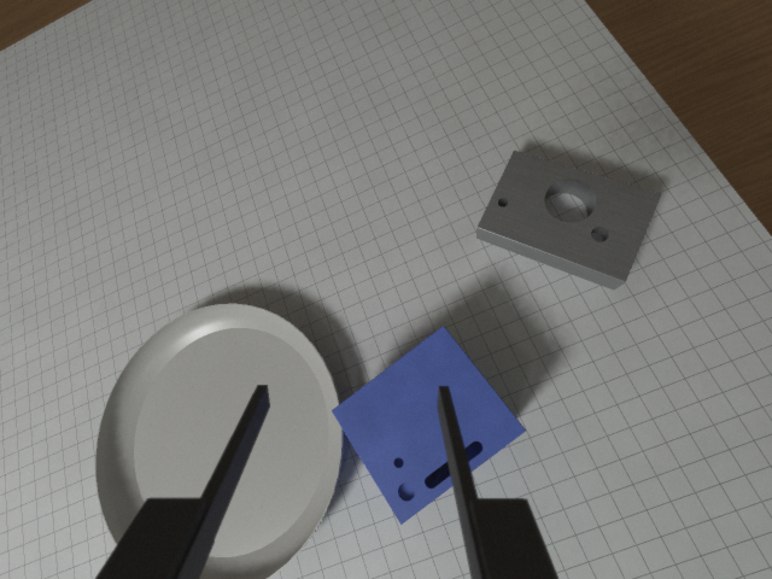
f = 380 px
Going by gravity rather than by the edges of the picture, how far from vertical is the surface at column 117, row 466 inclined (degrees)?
50
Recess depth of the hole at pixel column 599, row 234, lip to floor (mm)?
13
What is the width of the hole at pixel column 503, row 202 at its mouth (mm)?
9
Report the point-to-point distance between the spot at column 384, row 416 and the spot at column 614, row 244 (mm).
243
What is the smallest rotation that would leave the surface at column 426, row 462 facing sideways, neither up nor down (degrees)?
90
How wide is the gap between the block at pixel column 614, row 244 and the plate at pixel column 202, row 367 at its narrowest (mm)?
189
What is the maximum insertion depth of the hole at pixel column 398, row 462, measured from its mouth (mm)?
6
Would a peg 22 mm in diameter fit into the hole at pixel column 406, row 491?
Nope
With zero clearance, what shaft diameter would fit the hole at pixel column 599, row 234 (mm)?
14
